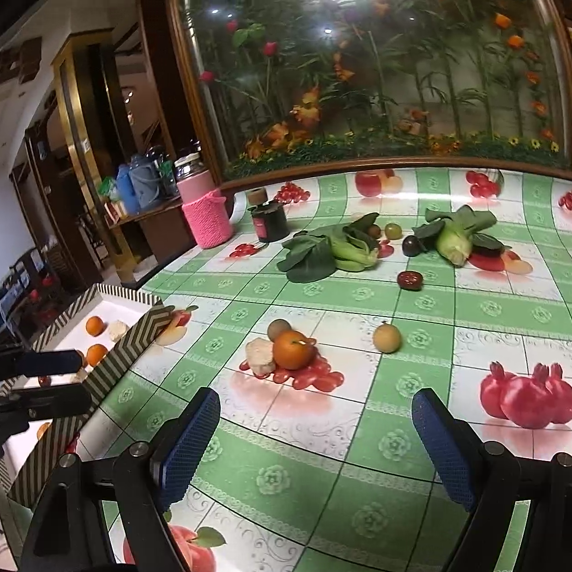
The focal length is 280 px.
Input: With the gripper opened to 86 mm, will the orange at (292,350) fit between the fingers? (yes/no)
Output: yes
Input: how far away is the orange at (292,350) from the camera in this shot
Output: It's about 215 mm away.
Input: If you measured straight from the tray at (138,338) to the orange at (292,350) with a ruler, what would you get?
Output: ~203 mm
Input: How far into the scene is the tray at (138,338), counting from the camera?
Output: Roughly 284 mm from the viewpoint.
